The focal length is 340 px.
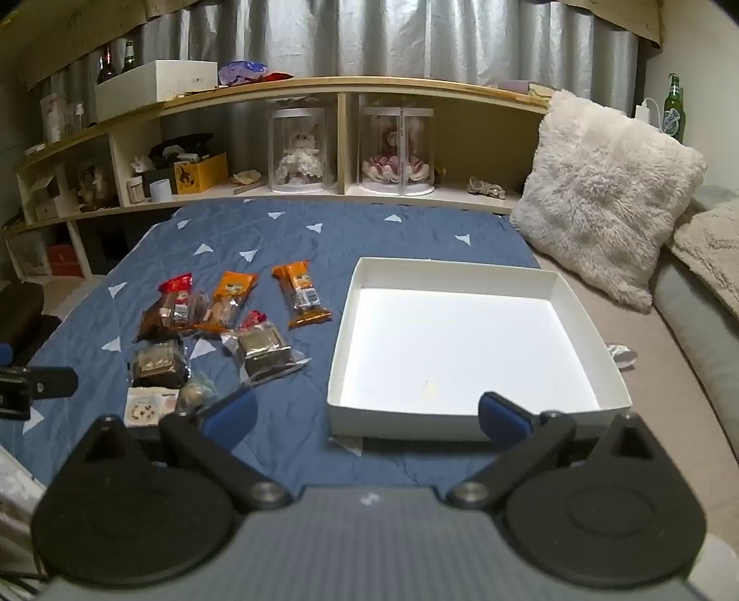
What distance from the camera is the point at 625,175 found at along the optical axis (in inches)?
18.17

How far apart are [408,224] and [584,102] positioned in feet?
1.601

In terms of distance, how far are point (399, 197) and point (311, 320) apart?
17.70 inches

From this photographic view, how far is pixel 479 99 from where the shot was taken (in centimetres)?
62.3

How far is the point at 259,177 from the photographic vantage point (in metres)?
0.901

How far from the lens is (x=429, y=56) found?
82.4 cm

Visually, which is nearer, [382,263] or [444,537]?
[444,537]

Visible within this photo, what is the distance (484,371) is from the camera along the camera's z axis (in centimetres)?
39.3

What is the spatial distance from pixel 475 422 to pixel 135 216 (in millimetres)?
1111

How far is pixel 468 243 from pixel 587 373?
0.347 meters

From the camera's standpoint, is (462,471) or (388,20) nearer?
(462,471)

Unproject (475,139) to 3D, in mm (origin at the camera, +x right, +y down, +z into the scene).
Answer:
(318, -521, 898)

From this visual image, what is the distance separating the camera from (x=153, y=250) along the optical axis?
0.586 m

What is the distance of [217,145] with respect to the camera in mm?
998

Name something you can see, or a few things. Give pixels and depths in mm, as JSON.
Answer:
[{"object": "shallow white box", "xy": [463, 277], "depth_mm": 511}]

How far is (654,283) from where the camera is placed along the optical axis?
0.516 meters

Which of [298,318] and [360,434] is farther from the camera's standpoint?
[298,318]

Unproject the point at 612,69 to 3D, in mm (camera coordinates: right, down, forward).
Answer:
(816, -819, 704)
